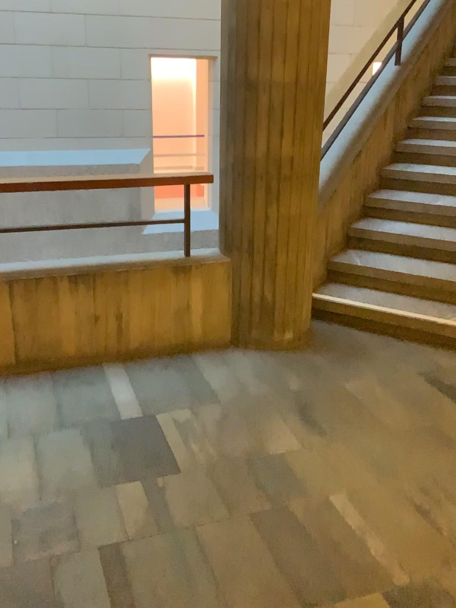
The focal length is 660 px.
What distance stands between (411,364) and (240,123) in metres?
1.52

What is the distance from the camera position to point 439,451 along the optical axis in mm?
2710

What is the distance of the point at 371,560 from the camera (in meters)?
2.14

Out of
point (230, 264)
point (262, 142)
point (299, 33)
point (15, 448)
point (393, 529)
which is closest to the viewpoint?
point (393, 529)

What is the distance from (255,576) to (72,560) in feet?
1.87

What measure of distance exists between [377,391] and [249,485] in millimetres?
972

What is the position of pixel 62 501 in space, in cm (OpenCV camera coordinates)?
(-58, 69, 238)

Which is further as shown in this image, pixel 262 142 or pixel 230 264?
pixel 230 264

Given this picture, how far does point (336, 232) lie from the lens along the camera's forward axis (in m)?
4.38

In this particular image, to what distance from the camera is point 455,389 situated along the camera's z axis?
3212 millimetres

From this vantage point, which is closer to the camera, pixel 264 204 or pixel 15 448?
pixel 15 448

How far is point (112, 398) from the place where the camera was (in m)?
3.10

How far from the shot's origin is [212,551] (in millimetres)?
2159

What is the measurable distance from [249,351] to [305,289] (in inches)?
17.9

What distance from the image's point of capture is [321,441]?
2.77 meters

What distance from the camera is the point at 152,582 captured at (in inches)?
80.1

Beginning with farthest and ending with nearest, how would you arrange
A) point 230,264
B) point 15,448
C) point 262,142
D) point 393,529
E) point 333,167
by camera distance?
1. point 333,167
2. point 230,264
3. point 262,142
4. point 15,448
5. point 393,529

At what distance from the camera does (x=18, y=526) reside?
2254 mm

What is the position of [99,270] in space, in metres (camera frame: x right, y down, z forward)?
(-0.64, -0.17, 3.34)

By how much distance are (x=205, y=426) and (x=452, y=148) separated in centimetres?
313

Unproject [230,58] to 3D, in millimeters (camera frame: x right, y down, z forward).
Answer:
(13, -1178, 3120)

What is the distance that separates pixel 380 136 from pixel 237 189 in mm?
1843

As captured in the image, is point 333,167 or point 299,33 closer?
point 299,33
